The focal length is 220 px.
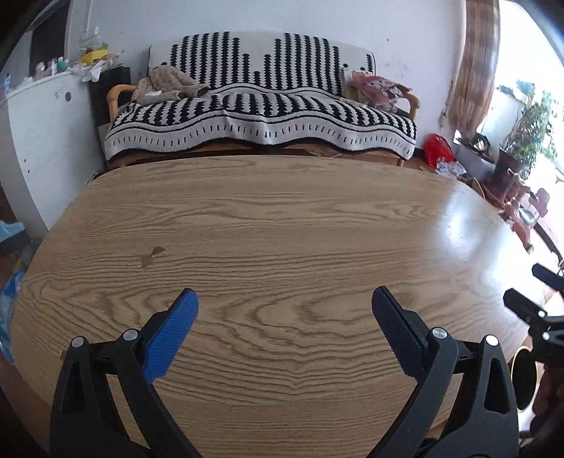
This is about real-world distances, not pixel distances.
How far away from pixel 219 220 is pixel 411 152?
1.21 meters

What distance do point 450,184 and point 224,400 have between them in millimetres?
738

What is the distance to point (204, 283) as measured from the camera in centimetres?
22.7

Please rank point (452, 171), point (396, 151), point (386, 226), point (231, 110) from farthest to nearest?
point (452, 171) > point (396, 151) > point (231, 110) > point (386, 226)

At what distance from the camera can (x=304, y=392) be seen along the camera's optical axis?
0.15 m

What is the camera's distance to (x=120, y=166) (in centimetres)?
82.2

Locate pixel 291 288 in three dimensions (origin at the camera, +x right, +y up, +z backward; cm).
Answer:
(0.9, -6.7, -23.4)

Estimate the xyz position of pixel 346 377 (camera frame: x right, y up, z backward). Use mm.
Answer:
(59, -140, -161)

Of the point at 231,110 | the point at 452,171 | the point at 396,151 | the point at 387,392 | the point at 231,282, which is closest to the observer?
the point at 387,392

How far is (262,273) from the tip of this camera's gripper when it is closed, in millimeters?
119

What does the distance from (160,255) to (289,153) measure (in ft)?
2.77

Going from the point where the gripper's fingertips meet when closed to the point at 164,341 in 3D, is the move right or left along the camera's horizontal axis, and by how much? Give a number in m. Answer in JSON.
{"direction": "left", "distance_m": 0.048}

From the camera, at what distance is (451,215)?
15.03 inches

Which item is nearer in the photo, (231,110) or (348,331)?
(348,331)

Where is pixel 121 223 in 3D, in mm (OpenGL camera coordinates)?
(-262, 7, -280)

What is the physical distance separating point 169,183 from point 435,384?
44.1 centimetres

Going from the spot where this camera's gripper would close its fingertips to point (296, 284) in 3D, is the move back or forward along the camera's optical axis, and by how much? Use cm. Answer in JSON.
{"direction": "forward", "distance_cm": 10.8}

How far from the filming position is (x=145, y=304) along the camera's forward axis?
19.4 cm

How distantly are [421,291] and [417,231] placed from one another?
5.12 inches

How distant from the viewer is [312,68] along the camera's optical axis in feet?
3.77

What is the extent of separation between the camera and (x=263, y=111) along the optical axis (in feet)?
2.73

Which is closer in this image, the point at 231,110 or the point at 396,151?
the point at 231,110

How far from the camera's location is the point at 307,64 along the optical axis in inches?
44.65

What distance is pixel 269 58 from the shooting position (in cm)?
108.0

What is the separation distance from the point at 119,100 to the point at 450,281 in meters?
1.47

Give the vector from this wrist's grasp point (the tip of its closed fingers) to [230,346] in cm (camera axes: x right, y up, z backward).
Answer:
(-4.9, -7.7, -4.8)
